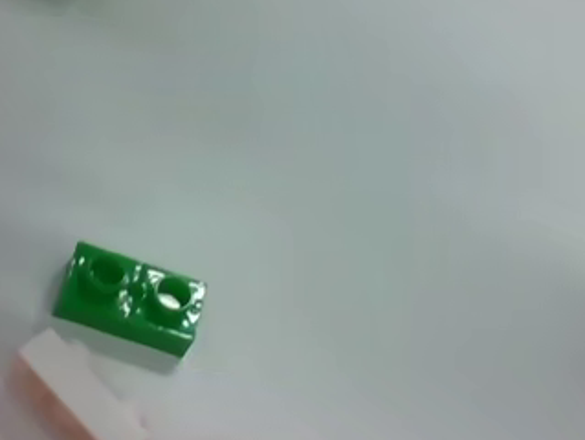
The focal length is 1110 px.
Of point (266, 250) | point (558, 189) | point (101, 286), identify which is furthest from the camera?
point (558, 189)

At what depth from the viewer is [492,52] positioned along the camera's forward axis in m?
0.340

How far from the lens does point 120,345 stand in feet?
0.812

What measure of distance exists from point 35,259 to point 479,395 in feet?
0.365

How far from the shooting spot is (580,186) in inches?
12.79

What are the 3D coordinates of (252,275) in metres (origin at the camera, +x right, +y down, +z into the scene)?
(-0.010, 0.014, 0.270)

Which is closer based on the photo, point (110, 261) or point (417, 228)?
point (110, 261)

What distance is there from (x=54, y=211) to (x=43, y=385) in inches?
2.02

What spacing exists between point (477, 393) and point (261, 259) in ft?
0.200

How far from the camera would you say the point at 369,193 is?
296mm

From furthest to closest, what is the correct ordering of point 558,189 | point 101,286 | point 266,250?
point 558,189
point 266,250
point 101,286

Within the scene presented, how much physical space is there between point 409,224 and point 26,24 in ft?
0.367

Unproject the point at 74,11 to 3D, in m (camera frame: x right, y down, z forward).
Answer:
(-0.057, -0.055, 0.291)

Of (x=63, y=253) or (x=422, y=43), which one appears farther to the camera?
(x=422, y=43)

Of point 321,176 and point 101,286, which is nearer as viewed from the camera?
point 101,286

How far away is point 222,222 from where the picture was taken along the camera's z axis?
274 mm

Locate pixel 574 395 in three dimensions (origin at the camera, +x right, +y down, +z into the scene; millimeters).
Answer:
(69, 43, 286)

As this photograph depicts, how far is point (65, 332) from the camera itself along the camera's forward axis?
9.61 inches

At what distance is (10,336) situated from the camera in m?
0.239

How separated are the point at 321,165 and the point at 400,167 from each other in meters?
0.023

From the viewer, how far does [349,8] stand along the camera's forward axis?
0.329 meters

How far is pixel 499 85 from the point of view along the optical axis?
1.096 ft
